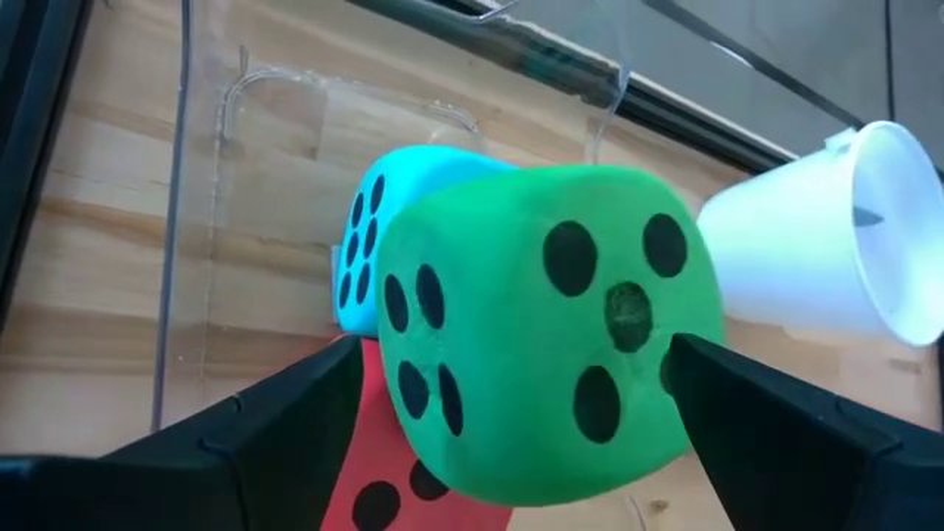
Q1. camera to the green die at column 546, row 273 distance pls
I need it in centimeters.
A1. 10.3

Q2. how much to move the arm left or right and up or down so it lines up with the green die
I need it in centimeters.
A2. 0.5 right, 2.0 up

